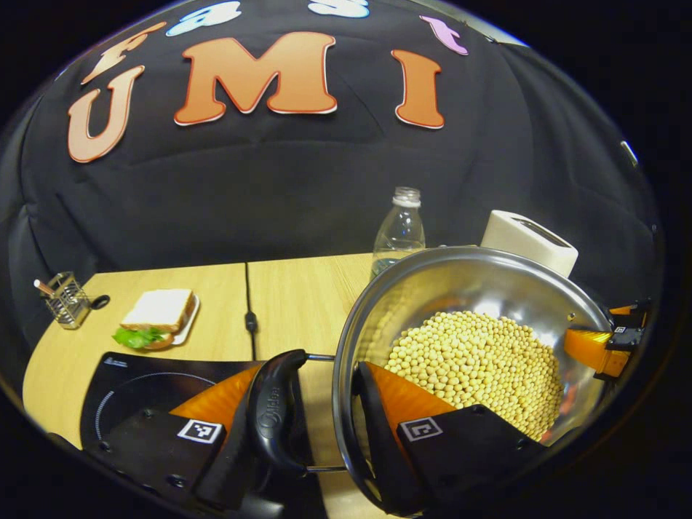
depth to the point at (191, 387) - 6.8 inches
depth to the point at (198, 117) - 13.5 inches
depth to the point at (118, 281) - 14.7 inches
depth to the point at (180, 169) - 15.6 inches
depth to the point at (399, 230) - 9.9 inches
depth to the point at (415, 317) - 7.5 inches
